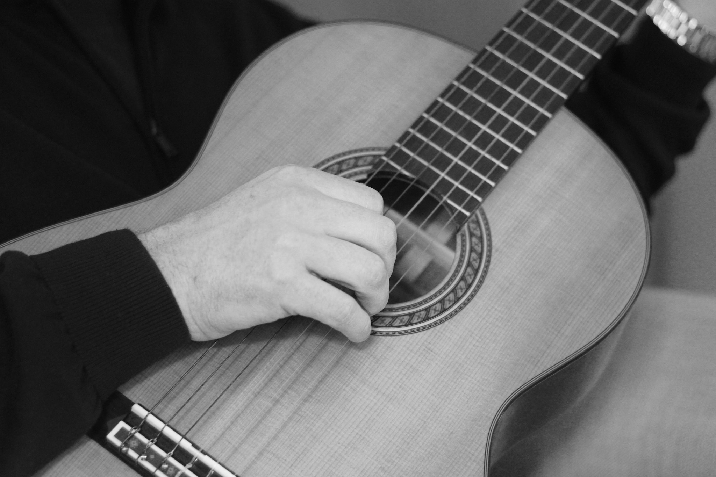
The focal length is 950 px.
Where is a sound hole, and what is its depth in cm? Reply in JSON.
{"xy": [416, 237], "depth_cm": 61.3}
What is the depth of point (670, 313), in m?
0.731
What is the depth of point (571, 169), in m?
0.640
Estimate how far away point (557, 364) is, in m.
0.571
